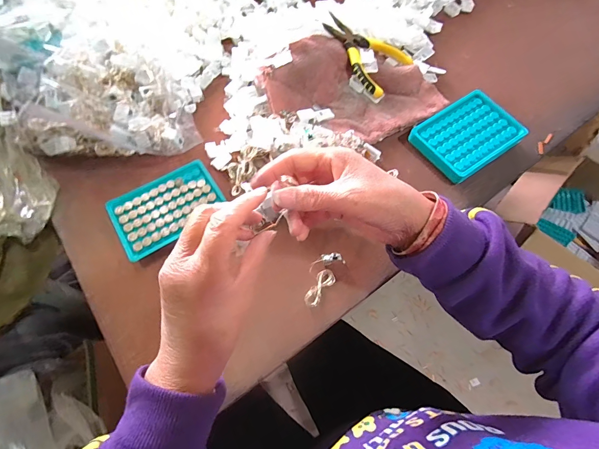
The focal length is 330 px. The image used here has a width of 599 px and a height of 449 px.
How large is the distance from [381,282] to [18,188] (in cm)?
49.8

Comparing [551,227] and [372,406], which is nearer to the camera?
[372,406]

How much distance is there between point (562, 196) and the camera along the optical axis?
119.3cm

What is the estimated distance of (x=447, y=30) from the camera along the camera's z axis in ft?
1.903

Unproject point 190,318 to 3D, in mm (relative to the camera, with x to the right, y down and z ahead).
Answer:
(-69, 60, 210)

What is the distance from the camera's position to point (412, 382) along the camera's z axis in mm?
528

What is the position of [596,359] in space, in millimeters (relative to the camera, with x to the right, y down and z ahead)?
(224, 102, 245)

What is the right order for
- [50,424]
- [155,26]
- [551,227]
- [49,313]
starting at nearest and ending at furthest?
[50,424], [155,26], [49,313], [551,227]

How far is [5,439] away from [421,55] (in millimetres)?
808

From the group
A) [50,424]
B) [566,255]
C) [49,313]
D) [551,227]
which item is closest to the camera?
[50,424]

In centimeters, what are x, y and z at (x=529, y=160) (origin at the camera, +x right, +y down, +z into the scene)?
(32.4, -9.0, 45.8)

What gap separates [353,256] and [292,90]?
0.836ft

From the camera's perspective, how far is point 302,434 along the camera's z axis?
52.4 cm

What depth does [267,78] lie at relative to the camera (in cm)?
46.4

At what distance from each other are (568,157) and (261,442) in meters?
1.252

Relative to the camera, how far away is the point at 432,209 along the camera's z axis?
0.820 feet

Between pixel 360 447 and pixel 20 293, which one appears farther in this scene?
pixel 20 293

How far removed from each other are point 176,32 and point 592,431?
0.682 metres

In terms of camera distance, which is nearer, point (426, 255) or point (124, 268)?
point (426, 255)

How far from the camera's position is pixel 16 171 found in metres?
0.469

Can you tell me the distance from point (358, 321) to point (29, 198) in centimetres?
89.5

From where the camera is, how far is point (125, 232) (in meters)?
0.406

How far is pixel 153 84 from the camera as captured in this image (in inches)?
18.04
